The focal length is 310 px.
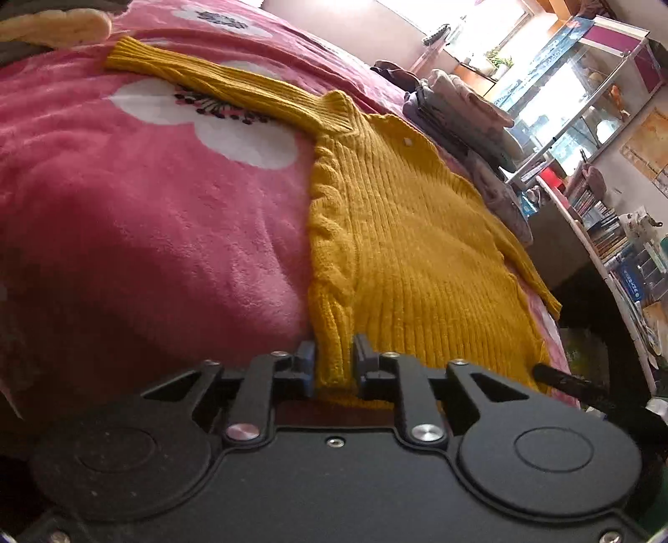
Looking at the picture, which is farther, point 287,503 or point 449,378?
point 449,378

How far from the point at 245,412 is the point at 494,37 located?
160.24 inches

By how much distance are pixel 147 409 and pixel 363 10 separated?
3.644 metres

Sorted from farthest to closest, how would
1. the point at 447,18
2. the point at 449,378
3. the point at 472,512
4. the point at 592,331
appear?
the point at 447,18 > the point at 592,331 > the point at 449,378 > the point at 472,512

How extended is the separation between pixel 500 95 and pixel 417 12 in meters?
1.588

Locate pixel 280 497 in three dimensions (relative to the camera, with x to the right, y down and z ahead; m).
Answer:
(-0.010, 0.040, 0.043)

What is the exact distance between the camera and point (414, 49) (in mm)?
2732

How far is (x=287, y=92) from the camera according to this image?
0.263m

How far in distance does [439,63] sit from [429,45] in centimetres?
25.3

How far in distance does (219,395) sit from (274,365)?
2.0 cm

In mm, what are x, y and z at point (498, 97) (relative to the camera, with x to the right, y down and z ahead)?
(1232, -1304, 1874)

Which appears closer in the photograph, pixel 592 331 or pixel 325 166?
pixel 325 166

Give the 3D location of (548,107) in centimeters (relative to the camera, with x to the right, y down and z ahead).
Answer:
(137.9, -105.0, 147.2)

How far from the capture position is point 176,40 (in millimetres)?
243

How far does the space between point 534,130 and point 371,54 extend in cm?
208.7

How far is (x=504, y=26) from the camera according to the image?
236.6 cm

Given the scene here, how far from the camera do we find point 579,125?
1.276m

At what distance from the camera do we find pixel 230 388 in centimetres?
8.7

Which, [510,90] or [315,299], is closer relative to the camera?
[315,299]

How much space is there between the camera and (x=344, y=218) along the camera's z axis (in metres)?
0.189

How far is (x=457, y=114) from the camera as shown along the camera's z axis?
1.951ft

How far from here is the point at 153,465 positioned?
45 mm

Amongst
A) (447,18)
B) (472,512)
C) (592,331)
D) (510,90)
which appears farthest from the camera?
(447,18)
